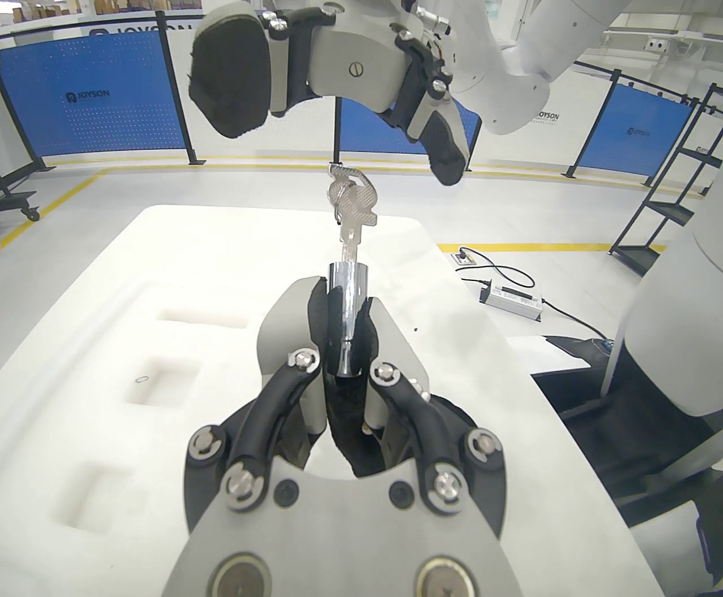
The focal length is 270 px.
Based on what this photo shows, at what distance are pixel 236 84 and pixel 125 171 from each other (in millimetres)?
3241

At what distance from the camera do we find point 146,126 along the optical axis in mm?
2378

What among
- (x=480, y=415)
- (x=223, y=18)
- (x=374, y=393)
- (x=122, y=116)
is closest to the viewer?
(x=374, y=393)

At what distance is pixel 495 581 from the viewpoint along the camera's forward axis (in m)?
0.043

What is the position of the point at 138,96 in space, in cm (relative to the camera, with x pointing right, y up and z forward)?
(-182.8, 182.1, 220.6)

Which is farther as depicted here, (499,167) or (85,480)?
(499,167)

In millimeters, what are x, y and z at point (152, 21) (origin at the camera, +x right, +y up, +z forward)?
(-1536, 2239, 1900)

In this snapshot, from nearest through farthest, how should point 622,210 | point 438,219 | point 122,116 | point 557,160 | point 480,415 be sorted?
point 480,415, point 438,219, point 122,116, point 622,210, point 557,160

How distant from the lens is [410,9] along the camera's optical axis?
150 mm

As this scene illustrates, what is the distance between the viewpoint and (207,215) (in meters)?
0.538

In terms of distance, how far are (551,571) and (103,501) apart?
1.046 ft

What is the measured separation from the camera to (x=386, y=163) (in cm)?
295.2

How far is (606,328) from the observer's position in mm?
1306

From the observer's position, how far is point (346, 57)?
0.482 feet

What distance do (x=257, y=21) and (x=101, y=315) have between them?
1.036 feet

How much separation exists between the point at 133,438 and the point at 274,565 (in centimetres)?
21.5

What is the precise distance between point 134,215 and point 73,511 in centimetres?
218.9

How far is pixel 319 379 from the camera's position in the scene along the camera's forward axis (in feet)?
0.289

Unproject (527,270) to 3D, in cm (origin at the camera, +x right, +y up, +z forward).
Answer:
(113.0, 20.5, 164.7)

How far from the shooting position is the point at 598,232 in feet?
6.973

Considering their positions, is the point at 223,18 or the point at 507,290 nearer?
the point at 223,18

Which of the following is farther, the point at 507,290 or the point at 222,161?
the point at 222,161

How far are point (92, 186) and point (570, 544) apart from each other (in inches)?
127.13
